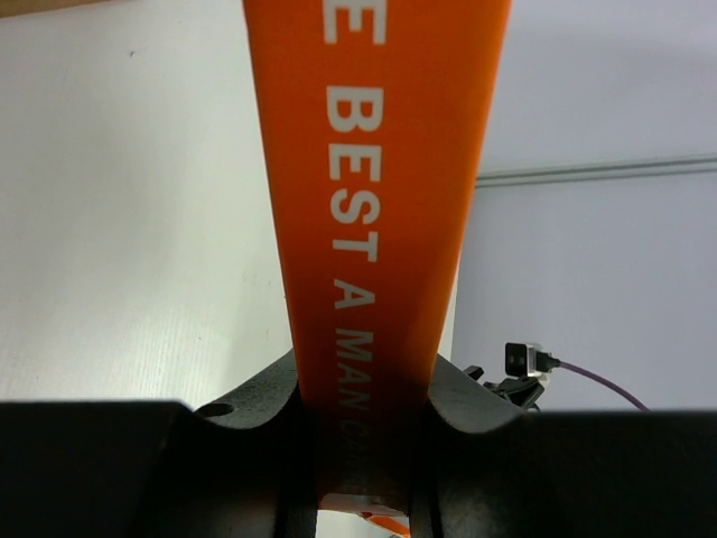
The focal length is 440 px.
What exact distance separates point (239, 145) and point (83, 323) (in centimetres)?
20.9

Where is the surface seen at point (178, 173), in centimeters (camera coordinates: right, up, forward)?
(-15.4, 8.1, 36.1)

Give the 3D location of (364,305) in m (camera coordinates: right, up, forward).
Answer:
(0.000, -0.005, 0.068)

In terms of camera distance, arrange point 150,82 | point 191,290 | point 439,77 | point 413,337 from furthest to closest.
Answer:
point 191,290 > point 150,82 > point 413,337 > point 439,77

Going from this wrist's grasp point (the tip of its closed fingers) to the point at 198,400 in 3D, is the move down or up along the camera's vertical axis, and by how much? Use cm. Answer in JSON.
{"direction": "down", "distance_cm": 9.6}

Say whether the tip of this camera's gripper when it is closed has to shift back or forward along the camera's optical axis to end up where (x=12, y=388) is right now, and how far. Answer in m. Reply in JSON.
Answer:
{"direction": "forward", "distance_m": 0.116}

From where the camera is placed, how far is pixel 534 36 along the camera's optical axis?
0.582 metres

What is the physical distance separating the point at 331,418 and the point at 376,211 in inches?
1.88

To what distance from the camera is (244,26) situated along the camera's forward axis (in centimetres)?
41.8

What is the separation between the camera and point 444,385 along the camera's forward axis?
8.7cm

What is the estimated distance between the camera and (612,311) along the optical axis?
864mm

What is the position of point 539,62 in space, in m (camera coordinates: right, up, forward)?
(0.253, 0.302, 0.631)

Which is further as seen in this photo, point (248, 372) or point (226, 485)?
point (248, 372)

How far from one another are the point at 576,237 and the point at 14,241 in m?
0.938

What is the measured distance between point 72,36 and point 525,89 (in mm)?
620

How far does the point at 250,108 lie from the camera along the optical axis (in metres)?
0.428

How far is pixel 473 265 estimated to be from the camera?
1.028 meters

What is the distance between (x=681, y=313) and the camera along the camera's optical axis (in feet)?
2.643

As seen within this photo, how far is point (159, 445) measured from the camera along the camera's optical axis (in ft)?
0.111

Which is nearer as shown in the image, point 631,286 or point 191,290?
point 191,290

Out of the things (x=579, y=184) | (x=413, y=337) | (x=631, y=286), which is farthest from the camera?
(x=579, y=184)

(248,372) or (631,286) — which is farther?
(631,286)

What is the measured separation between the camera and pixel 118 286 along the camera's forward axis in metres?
0.320

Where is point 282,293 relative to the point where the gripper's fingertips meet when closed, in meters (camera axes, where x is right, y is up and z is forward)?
(-0.087, -0.006, 0.325)

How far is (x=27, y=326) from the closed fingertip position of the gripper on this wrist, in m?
0.242

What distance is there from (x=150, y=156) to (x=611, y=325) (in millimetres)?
857

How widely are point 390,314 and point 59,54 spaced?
33.0cm
